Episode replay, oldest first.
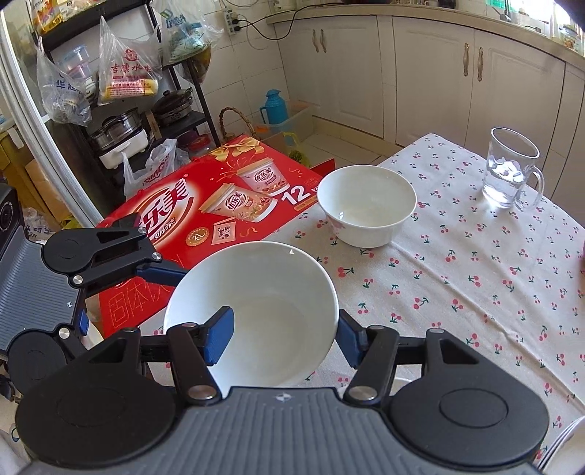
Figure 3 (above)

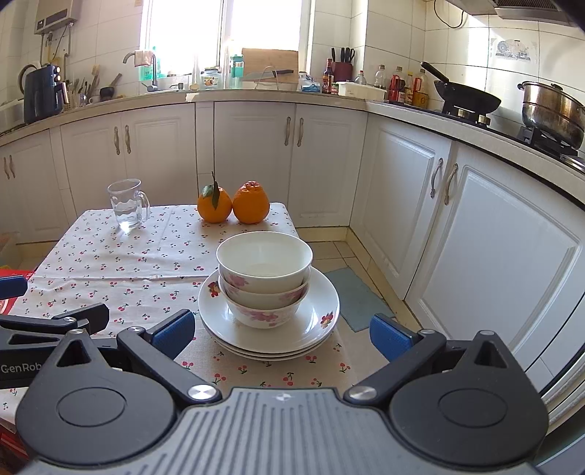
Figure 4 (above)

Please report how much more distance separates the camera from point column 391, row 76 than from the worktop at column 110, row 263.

33 in

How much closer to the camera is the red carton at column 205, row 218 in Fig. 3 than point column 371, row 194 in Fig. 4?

34 in

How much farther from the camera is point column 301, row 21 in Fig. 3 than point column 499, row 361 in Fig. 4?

42 in

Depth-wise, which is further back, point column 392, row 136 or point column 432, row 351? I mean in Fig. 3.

point column 392, row 136

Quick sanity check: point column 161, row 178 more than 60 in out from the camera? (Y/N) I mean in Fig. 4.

N

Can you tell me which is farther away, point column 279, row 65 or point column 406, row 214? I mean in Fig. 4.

point column 279, row 65

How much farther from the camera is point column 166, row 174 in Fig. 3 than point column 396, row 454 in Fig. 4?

36 in

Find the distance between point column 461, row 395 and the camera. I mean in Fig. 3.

2 in

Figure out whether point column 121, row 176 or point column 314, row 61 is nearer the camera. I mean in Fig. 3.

point column 121, row 176

